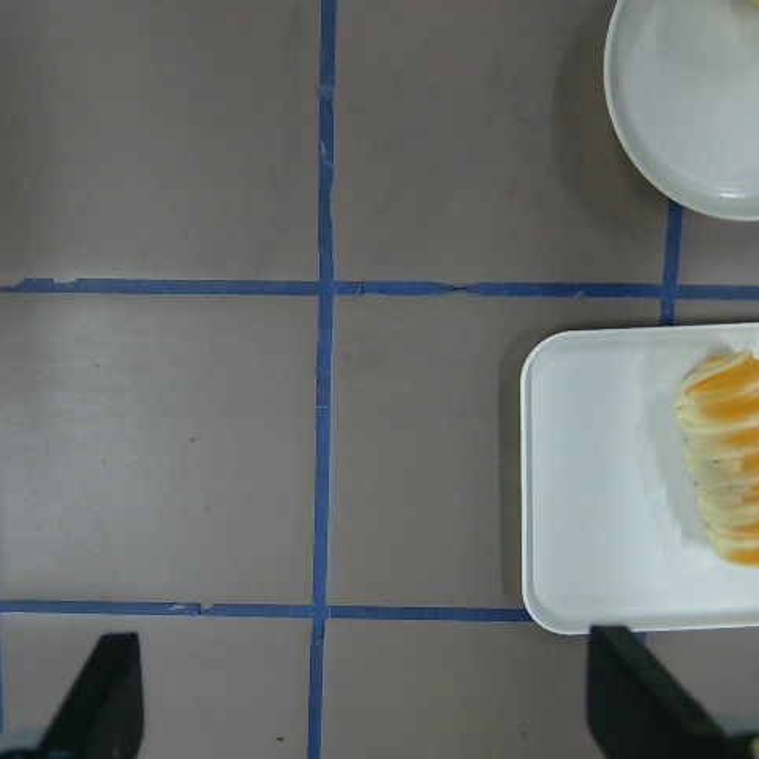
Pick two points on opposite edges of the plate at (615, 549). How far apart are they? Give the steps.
Actual size ≈ 22.1 cm
Edge pixels: (663, 327), (666, 628)
Size in the image = √((666 − 663)² + (628 − 327)²) = 301 px
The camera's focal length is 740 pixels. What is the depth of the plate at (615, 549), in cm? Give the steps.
Depth = focal length × actual size ÷ size in the image = 740 × 22.1 ÷ 301 = 54.3 cm
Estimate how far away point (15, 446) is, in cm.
53.2
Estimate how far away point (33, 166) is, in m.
0.50
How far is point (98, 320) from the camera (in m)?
0.52
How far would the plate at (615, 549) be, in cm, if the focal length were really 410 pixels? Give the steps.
Depth = focal length × actual size ÷ size in the image = 410 × 22.1 ÷ 301 = 30.1 cm
